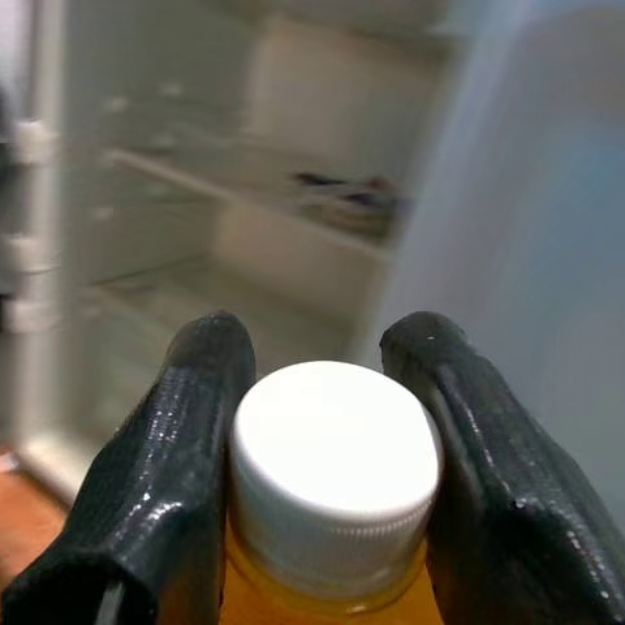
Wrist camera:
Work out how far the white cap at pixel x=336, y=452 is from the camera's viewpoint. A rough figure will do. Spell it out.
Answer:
Seven centimetres.
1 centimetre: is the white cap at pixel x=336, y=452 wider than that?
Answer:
Yes.
